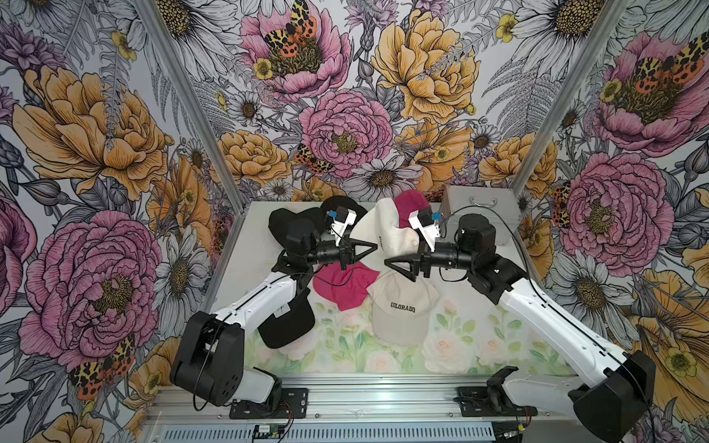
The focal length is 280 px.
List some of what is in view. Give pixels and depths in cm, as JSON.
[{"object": "black cap", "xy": [278, 220], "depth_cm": 112.3}, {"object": "black cap with white logo", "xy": [291, 320], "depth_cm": 88.6}]
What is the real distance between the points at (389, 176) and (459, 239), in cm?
64.1
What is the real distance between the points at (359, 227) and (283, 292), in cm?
24.2
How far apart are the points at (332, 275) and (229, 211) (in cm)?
56.4
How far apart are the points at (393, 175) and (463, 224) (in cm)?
64.4
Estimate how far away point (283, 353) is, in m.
0.84
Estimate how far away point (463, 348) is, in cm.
85.2
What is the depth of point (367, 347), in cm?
85.8
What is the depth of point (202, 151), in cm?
99.9
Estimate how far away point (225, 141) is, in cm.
104.0
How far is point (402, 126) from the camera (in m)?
0.99
